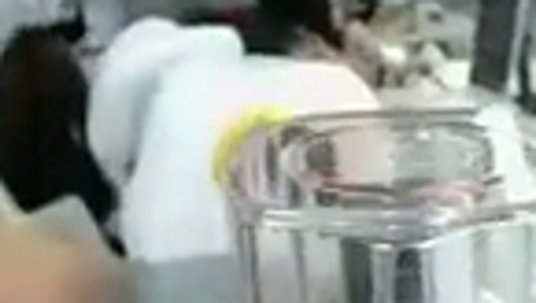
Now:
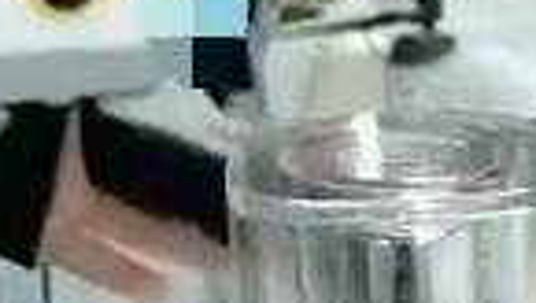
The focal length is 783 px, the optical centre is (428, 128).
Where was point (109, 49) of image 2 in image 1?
out of view
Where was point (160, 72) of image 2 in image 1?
out of view
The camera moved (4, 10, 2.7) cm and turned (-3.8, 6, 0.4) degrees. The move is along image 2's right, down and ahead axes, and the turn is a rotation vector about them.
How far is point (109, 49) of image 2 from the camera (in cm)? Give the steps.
Match in image 1: out of view, so can't triangulate
Estimated depth ~ 22.8 cm
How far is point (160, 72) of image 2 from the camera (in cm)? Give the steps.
Match in image 1: out of view, so can't triangulate
Estimated depth ~ 24.5 cm
